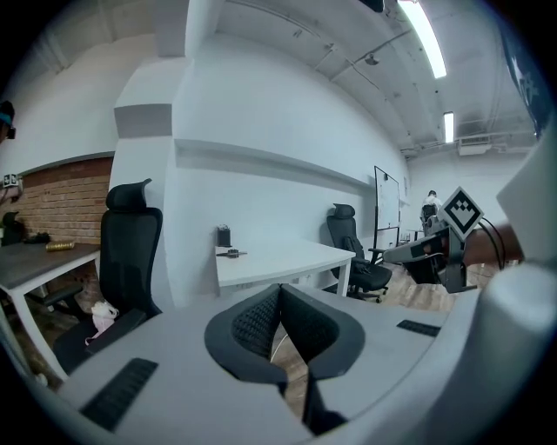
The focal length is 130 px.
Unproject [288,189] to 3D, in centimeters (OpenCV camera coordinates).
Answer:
(9.1, -33.2, 134.1)

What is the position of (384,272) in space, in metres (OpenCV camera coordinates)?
(1.194, 0.583, 1.214)

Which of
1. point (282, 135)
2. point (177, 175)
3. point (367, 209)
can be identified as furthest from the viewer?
point (367, 209)

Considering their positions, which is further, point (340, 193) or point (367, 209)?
point (367, 209)

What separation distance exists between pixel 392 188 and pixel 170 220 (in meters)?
3.340

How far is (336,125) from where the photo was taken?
4.802ft

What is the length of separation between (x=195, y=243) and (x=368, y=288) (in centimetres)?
156.5

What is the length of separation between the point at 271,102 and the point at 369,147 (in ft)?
6.281

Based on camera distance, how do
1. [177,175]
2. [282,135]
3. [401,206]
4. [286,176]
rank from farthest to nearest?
[401,206] → [286,176] → [282,135] → [177,175]

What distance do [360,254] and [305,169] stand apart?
123.0 cm

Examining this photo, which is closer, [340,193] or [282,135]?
[282,135]

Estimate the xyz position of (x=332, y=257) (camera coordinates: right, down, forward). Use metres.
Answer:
(0.331, 0.226, 0.771)

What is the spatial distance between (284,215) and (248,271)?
2.752ft

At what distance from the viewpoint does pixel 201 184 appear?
95.2 centimetres

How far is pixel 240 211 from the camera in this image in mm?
1116

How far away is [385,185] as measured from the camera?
185.6 cm

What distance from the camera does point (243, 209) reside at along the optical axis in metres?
1.126

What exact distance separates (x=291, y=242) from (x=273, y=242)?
0.173 m

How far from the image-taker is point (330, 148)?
138.9 cm

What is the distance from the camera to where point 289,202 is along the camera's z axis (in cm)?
135.1

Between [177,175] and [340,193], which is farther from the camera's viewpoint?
[340,193]

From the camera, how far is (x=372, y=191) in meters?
2.253

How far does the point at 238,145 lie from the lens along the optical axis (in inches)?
36.23
